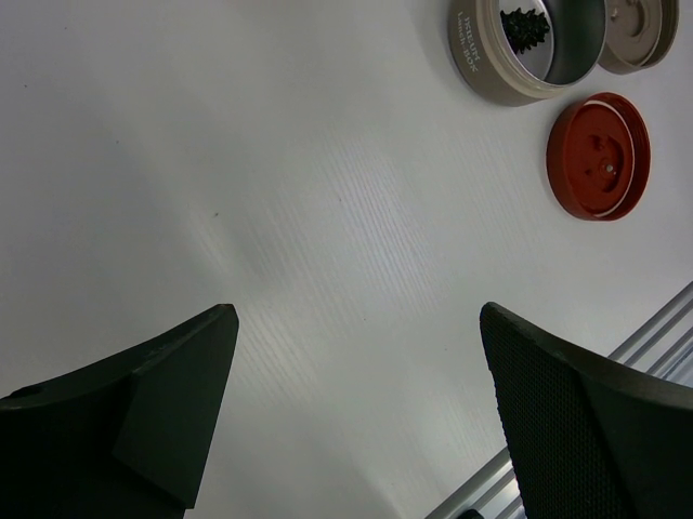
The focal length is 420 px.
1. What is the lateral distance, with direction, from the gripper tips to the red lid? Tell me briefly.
Something like 231 mm to the right.
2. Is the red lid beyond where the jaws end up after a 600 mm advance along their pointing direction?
No
